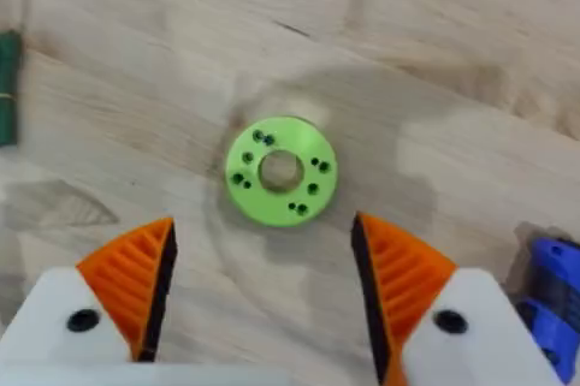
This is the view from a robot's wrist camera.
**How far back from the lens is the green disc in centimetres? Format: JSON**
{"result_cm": 36.9}

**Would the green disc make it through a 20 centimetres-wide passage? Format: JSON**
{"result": true}

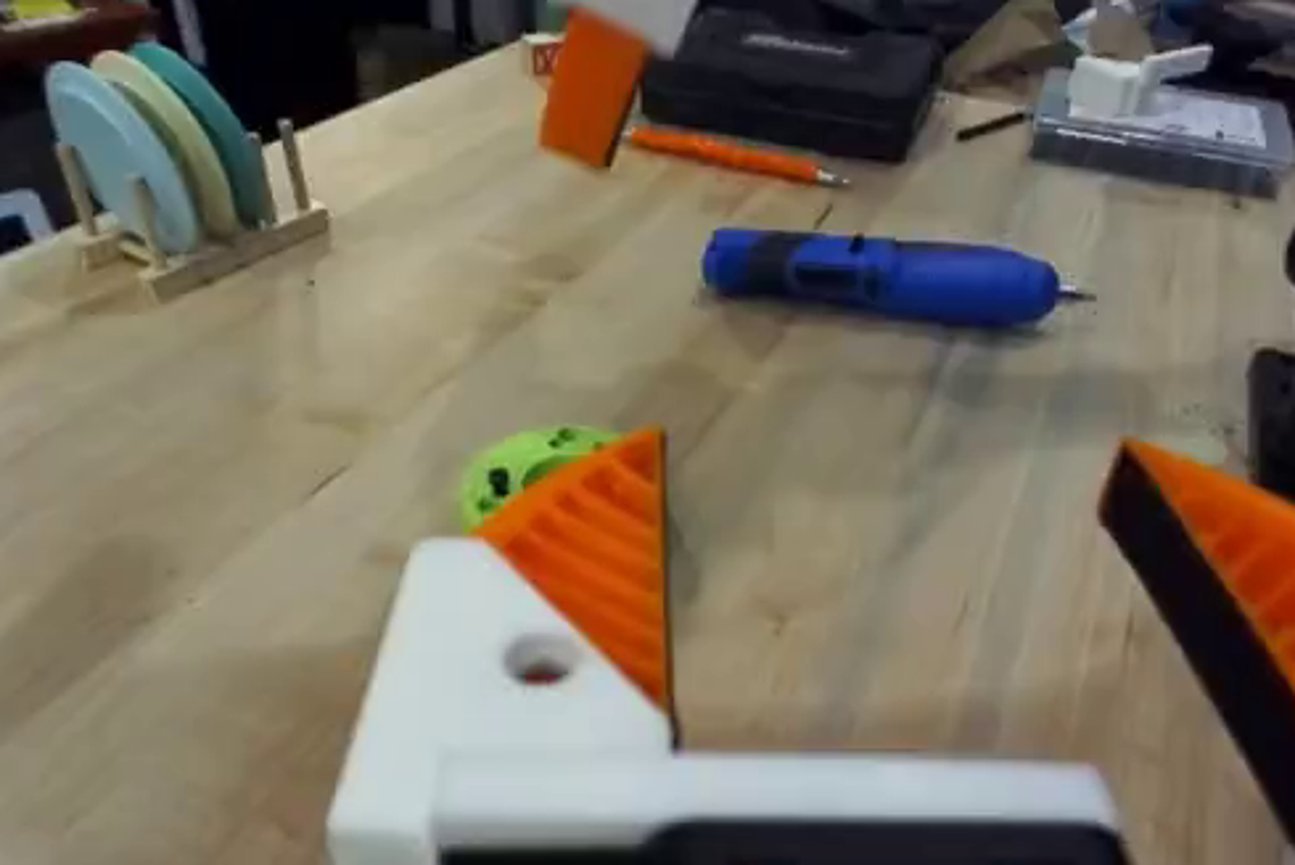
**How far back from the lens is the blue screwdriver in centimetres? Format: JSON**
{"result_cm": 55.2}

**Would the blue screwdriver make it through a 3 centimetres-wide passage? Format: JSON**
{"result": false}

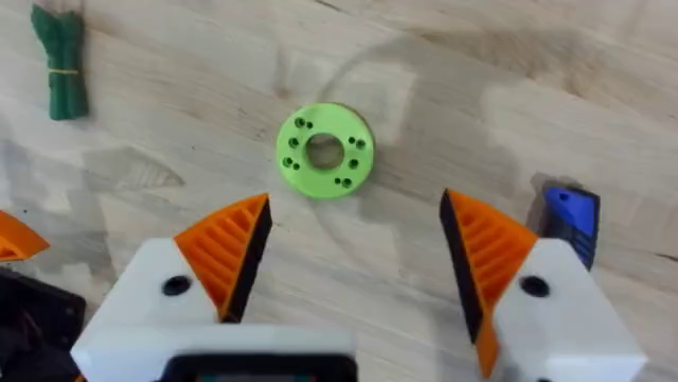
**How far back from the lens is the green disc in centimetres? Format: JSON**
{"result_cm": 36.3}

